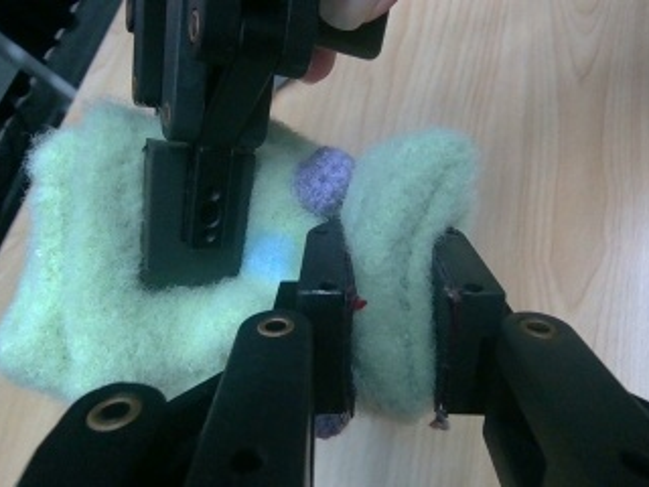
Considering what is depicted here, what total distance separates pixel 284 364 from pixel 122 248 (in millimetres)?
67

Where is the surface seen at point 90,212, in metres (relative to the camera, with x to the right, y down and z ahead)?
(-0.057, -0.008, 0.110)

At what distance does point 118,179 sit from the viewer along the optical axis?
112mm

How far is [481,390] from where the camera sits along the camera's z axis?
0.251 ft

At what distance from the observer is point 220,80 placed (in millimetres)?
81

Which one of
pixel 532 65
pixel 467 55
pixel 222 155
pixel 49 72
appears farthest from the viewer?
pixel 49 72

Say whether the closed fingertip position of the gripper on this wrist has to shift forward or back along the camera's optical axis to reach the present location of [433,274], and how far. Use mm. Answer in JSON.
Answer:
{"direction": "back", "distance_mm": 25}

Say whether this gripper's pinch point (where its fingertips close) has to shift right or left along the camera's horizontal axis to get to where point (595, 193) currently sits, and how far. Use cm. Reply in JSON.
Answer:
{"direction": "right", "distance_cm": 11.6}

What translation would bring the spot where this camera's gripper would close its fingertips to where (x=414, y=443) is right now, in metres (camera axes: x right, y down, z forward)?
(0.027, 0.084, 0.086)

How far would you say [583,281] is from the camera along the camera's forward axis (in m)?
0.194

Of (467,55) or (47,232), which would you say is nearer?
(47,232)

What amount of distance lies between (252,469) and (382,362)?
38 mm

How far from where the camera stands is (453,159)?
9.5 centimetres

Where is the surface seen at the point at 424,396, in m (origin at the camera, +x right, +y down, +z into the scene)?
(0.019, 0.029, 0.082)

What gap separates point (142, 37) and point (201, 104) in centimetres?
5.1

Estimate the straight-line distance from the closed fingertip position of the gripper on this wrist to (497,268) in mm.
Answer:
123

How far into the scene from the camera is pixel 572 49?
24.0 cm

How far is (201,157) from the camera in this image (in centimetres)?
8.2

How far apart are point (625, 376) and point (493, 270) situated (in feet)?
0.227

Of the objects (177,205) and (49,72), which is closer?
(177,205)

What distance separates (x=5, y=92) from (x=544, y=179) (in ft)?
5.972

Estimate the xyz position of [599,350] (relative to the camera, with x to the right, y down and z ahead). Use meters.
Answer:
(0.116, 0.045, 0.181)

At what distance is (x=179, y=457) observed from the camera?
5.8 centimetres

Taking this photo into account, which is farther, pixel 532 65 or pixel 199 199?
pixel 532 65

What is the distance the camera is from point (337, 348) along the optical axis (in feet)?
0.246

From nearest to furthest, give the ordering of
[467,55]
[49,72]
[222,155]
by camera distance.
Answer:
[222,155] → [467,55] → [49,72]

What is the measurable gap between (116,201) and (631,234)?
207mm
